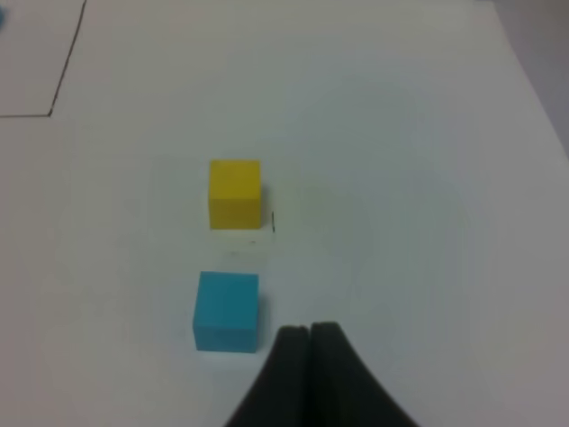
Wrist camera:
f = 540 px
From the lens, point (212, 239) is about 0.431 m away.
Point (468, 66) sits 0.586 m from the camera.
In this photo, of point (152, 159) and point (295, 361), the one closer to the camera is point (295, 361).
The camera sees point (560, 402) at a depth of 0.359 m.
